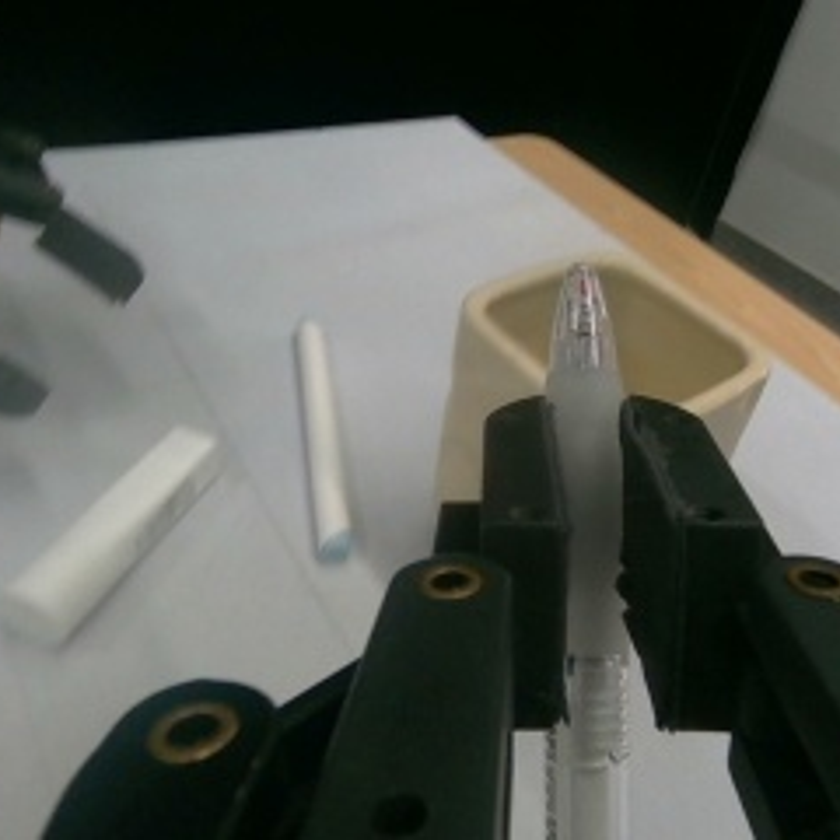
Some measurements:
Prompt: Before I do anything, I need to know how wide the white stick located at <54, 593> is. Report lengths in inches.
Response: 0.9 inches

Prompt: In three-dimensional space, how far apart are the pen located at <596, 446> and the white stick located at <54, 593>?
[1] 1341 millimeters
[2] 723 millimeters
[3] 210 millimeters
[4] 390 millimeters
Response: 3

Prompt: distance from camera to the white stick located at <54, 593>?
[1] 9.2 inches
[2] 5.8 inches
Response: 1

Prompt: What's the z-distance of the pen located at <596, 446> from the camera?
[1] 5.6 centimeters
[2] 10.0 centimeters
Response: 2

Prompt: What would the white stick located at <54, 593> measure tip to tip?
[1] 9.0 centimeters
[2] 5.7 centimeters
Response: 1

